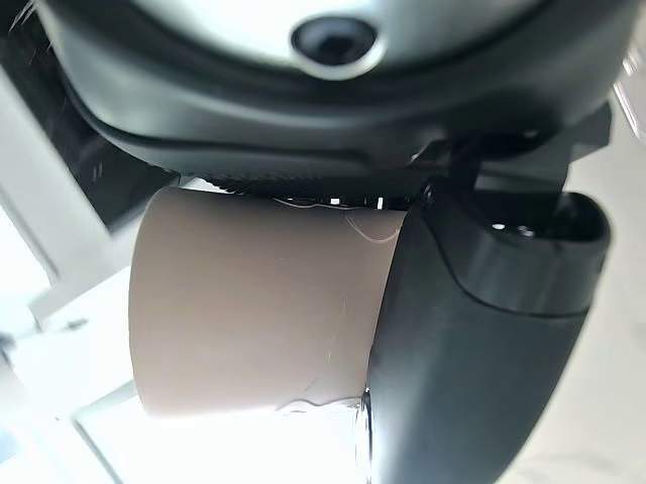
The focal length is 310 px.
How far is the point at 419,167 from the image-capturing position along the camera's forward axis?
2.63 inches

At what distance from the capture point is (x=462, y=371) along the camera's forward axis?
63 millimetres

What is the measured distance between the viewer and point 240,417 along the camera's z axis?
0.281ft

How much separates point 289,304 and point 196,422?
44mm

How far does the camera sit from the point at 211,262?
80 mm

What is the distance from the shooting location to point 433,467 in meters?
0.073

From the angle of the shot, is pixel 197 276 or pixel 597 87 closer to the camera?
pixel 597 87

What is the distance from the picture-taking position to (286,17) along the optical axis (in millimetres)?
40

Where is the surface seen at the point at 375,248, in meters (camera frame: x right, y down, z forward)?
(0.011, -0.002, 0.086)

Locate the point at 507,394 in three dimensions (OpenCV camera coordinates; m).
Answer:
(0.035, 0.029, 0.062)

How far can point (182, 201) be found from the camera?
86 mm

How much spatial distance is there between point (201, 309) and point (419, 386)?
0.186ft

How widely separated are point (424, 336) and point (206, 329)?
54mm

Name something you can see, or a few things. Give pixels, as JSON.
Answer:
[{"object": "mug", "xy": [253, 312]}]

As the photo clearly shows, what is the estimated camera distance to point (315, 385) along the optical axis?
0.083 m
